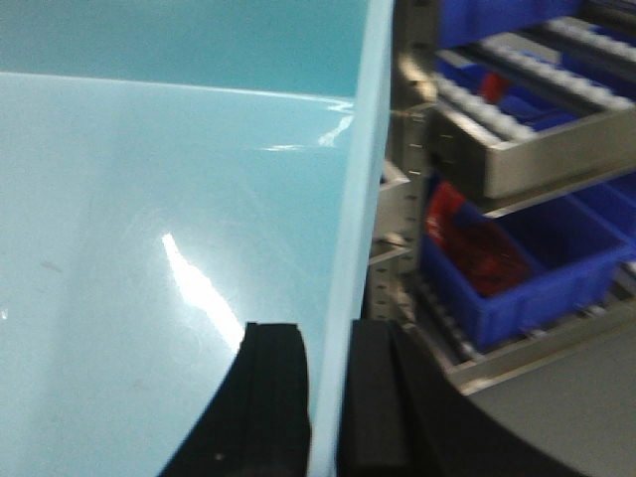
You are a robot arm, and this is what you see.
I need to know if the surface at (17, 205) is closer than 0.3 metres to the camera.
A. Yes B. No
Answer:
A.
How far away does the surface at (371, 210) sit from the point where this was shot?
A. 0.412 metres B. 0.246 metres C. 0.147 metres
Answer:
C.
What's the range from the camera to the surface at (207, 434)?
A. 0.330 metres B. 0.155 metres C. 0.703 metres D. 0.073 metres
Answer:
D.
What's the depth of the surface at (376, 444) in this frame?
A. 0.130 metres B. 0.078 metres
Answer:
B.
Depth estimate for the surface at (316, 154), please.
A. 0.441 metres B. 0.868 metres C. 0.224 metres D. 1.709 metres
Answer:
C.
